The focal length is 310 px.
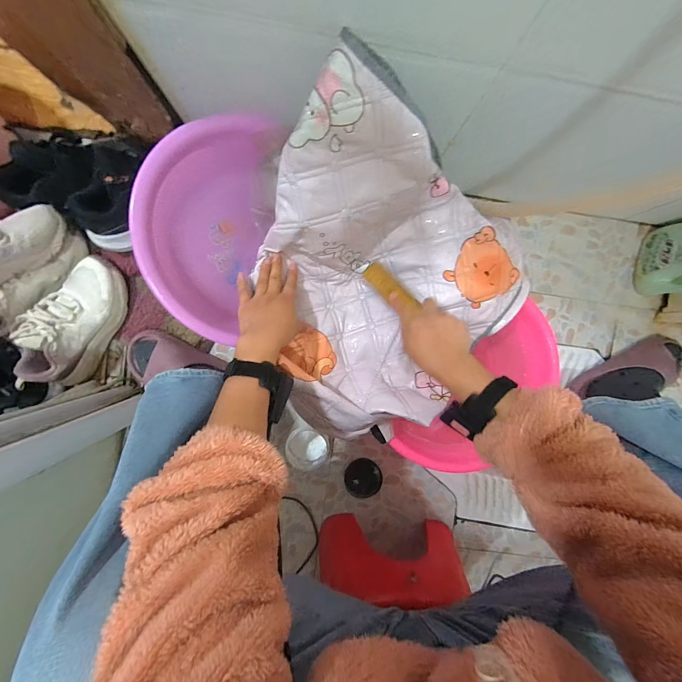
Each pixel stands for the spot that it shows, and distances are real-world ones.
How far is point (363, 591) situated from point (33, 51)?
37.42 inches

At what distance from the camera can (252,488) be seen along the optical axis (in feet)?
0.922

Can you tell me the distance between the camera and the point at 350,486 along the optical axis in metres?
0.673

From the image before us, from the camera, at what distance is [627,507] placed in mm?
252

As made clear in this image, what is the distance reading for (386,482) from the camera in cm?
69.8

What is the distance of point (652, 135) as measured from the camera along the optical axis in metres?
0.343

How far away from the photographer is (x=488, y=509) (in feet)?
2.303

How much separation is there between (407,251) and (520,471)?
34.7 centimetres

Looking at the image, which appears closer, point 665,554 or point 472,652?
point 665,554

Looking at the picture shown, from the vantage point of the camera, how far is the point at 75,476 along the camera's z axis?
47.2 centimetres

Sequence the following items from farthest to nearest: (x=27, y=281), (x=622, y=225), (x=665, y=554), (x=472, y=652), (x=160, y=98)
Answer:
1. (x=622, y=225)
2. (x=27, y=281)
3. (x=160, y=98)
4. (x=472, y=652)
5. (x=665, y=554)

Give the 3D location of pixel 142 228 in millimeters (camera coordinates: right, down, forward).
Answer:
(-267, -152, 413)

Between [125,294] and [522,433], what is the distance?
676mm

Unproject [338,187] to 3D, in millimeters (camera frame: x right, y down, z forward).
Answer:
(-4, -202, 402)

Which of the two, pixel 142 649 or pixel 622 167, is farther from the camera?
pixel 622 167

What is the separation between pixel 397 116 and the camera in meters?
0.359

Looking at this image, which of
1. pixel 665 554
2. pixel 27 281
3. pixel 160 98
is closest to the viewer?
pixel 665 554

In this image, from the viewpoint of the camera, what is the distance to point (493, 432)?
33.8cm

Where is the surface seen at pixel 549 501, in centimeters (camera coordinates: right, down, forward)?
(20.5, 15.8, 30.1)

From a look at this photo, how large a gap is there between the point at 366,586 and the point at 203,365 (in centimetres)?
51.4

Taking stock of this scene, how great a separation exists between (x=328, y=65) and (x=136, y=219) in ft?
0.980

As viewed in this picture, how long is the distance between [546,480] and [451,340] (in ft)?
0.608

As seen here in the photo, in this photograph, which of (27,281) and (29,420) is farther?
(27,281)
